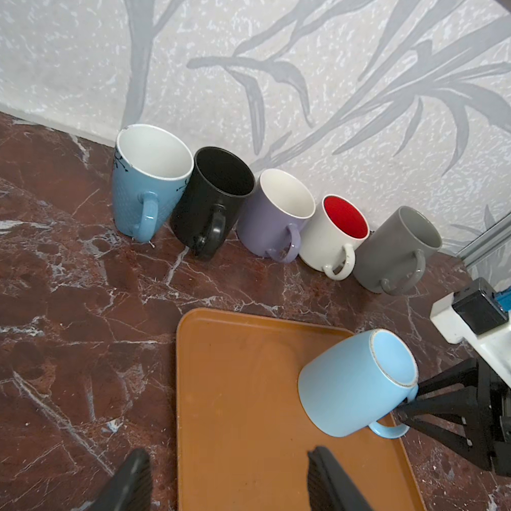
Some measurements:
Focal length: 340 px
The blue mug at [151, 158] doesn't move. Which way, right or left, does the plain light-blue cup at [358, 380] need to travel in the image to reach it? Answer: left
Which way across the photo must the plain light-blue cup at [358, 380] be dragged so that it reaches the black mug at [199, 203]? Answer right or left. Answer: left
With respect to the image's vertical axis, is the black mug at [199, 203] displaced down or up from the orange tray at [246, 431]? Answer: up
